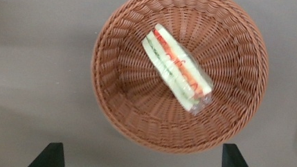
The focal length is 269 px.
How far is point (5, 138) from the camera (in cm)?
54.1
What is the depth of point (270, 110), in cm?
51.4
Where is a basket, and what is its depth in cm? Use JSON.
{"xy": [246, 30], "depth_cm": 42.5}
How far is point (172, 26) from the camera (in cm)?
46.3
